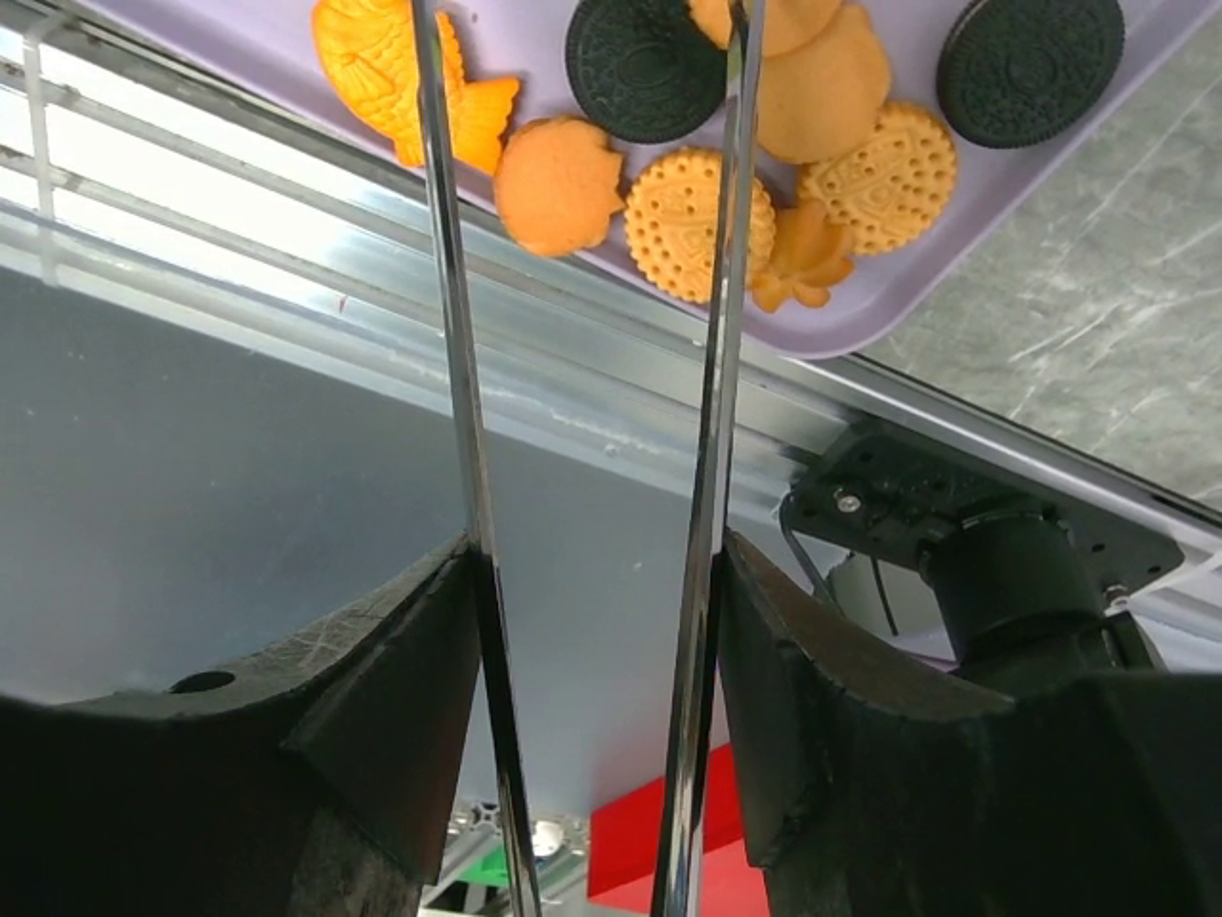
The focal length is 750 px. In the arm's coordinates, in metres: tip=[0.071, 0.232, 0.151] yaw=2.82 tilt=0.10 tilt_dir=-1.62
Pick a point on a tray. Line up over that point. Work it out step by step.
Tray: at (252, 42)
Spot straight below the gripper: (623, 233)
Gap right in the image ≈ -0.104 m
Gap up in the image ≈ 0.054 m
Image right, in the arm's axes = (cos(yaw), sin(yaw)) = (cos(2.82), sin(2.82)) = (-0.949, 0.316)
Image up, in the arm's axes = (-sin(yaw), cos(yaw)) = (-0.316, -0.949)
Move = gap right × image right + gap up × image up = -0.104 × (-0.949, 0.316) + 0.054 × (-0.316, -0.949) = (0.082, -0.084) m
Target = tip + move = (0.071, 0.232) + (0.082, -0.084) = (0.153, 0.148) m
Distance to move = √(0.082² + (-0.084)²) = 0.117 m
Lined up already (within 0.02 m)? 0.117 ≥ 0.02, so no
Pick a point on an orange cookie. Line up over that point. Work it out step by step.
Orange cookie: at (558, 176)
Spot straight below the gripper: (623, 233)
Gap right in the image ≈ -0.019 m
Gap up in the image ≈ 0.021 m
Image right, in the arm's axes = (cos(yaw), sin(yaw)) = (cos(2.82), sin(2.82)) = (-0.949, 0.316)
Image up, in the arm's axes = (-sin(yaw), cos(yaw)) = (-0.316, -0.949)
Move = gap right × image right + gap up × image up = -0.019 × (-0.949, 0.316) + 0.021 × (-0.316, -0.949) = (0.011, -0.026) m
Target = tip + move = (0.071, 0.232) + (0.011, -0.026) = (0.082, 0.206) m
Distance to move = √(0.011² + (-0.026)²) = 0.028 m
Lined up already (within 0.02 m)? 0.028 ≥ 0.02, so no
